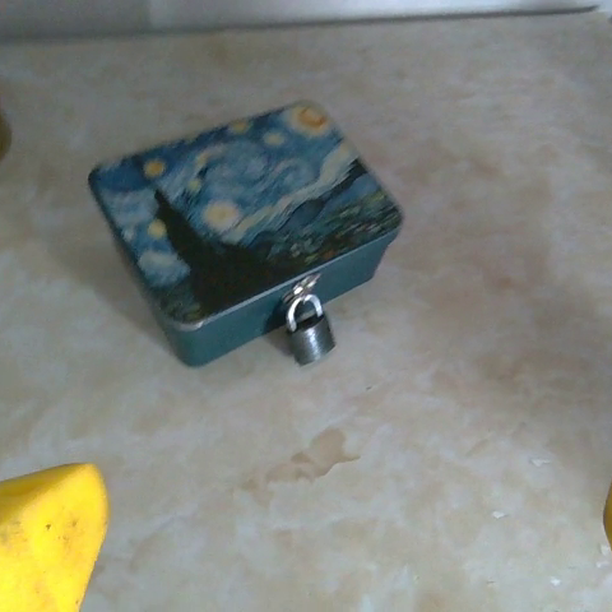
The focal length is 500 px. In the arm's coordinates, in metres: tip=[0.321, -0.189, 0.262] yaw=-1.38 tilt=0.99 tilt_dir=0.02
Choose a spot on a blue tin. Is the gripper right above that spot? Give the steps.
Blue tin: pixel (223, 216)
Spot straight below the gripper: (253, 562)
Offset right in the image ≈ -0.044 m
Offset up in the image ≈ 0.192 m
Image right, in the arm's axes = (cos(yaw), sin(yaw)) = (cos(-1.38), sin(-1.38)) = (0.190, -0.982)
Image up, in the arm's axes = (-sin(yaw), cos(yaw)) = (0.982, 0.190)
Move = offset right * image right + offset up * image up = -0.044 * (0.190, -0.982) + 0.192 * (0.982, 0.190) = (0.180, 0.080) m
New position = tip + move = (0.321, -0.189) + (0.180, 0.080) = (0.501, -0.109) m
Length of the move = sqrt(0.180^2 + 0.080^2) = 0.197 m
Lined up (within 0.02 m)? 0.197 >= 0.02, so no
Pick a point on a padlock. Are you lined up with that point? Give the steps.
Padlock: pixel (311, 334)
Spot straight below the gripper: (253, 562)
Offset right in the image ≈ 0.023 m
Offset up in the image ≈ 0.142 m
Image right, in the arm's axes = (cos(yaw), sin(yaw)) = (cos(-1.38), sin(-1.38)) = (0.190, -0.982)
Image up, in the arm's axes = (-sin(yaw), cos(yaw)) = (0.982, 0.190)
Move = offset right * image right + offset up * image up = 0.023 * (0.190, -0.982) + 0.142 * (0.982, 0.190) = (0.144, 0.004) m
New position = tip + move = (0.321, -0.189) + (0.144, 0.004) = (0.465, -0.185) m
Length of the move = sqrt(0.144^2 + 0.004^2) = 0.144 m
Lined up (within 0.02 m)? 0.144 >= 0.02, so no
